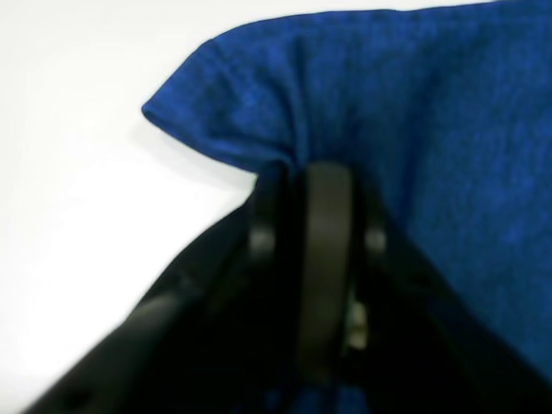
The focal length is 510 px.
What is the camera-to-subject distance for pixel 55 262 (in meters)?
0.121

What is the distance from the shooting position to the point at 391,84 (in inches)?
4.87

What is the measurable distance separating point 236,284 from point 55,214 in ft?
0.183

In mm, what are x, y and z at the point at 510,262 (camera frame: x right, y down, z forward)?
(60, 14, 125)

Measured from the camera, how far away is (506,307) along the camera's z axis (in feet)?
0.412

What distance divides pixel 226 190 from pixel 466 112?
6.2 centimetres

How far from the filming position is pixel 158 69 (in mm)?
125

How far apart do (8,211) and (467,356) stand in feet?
0.340

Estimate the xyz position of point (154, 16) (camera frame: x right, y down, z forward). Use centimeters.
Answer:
(-2.8, -4.4, 12.5)

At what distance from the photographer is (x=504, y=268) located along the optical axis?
126mm

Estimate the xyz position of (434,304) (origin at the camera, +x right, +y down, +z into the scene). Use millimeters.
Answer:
(24, 15, 76)

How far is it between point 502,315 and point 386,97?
2.46 inches

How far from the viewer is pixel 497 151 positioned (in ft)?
0.409

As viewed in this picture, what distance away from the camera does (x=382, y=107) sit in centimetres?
12.4

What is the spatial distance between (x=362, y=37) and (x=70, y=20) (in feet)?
0.222

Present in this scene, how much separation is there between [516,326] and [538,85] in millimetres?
61

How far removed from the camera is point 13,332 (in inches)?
4.68

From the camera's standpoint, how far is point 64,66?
123mm
